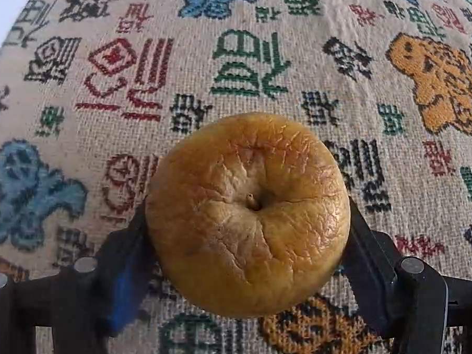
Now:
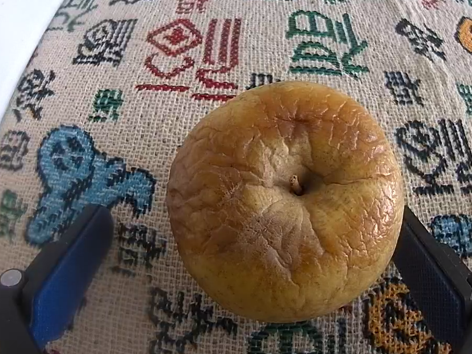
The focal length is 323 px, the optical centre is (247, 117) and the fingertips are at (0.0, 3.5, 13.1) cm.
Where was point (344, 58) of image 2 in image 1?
[265, 78]
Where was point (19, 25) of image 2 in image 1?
out of view
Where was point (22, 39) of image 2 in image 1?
out of view
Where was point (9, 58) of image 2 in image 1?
out of view
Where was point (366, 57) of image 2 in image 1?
[286, 77]
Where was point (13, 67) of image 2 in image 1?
out of view
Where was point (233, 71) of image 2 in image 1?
[159, 91]
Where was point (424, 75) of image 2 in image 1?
[344, 95]
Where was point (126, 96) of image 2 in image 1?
[66, 114]
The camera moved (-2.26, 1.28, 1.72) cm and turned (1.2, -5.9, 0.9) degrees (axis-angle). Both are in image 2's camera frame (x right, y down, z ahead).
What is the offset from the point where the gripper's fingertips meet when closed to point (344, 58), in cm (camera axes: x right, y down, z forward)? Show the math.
In image 1: (265, 78)
Lens distortion: too large to triangulate
Depth by eye ≈ 16.2 cm
Right of the camera ≈ 5.1 cm
Down from the camera ≈ -3.1 cm
From the fingertips = (right, down, depth) - fingertips = (5.1, -3.1, 16.2) - (0.0, 3.5, 13.1) = (5.1, -6.6, 3.1) cm
Between the fingers? no
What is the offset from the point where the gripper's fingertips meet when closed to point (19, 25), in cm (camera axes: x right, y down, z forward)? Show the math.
In image 1: out of view, so can't triangulate
Depth by eye ≈ 14.9 cm
Right of the camera ≈ -13.3 cm
Down from the camera ≈ -5.4 cm
From the fingertips = (right, down, depth) - fingertips = (-13.3, -5.4, 14.9) - (0.0, 3.5, 13.1) = (-13.3, -8.9, 1.8) cm
Between the fingers? no
